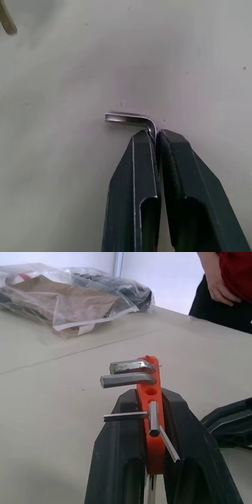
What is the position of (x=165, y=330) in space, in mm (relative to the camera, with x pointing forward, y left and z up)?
(470, -90, 108)

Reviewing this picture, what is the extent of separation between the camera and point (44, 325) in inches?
14.10

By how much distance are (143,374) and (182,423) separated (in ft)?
0.070

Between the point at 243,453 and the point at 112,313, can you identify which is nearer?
the point at 243,453

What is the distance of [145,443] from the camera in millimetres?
66

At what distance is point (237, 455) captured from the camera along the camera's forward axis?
162 mm

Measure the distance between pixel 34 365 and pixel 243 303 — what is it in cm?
62.7

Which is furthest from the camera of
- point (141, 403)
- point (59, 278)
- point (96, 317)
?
point (59, 278)

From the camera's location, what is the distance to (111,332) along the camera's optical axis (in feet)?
1.283

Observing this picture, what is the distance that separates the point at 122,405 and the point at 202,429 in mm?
29

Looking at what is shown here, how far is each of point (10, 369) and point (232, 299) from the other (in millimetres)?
618

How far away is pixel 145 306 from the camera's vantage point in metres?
0.575

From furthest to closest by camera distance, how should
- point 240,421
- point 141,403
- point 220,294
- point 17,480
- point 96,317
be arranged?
1. point 220,294
2. point 96,317
3. point 240,421
4. point 17,480
5. point 141,403

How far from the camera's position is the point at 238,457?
0.528 feet

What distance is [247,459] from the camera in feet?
0.530

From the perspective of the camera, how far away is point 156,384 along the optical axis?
0.081 m

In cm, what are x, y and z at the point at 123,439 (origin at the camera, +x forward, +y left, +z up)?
(6.1, 0.1, -1.8)

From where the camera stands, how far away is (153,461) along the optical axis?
0.067m

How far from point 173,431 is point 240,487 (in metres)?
0.111

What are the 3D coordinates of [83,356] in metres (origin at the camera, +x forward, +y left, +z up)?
(0.283, 0.058, 0.029)

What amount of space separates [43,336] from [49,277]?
0.753 feet

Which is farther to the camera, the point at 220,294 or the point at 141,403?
the point at 220,294

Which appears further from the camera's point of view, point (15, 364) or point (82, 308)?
point (82, 308)
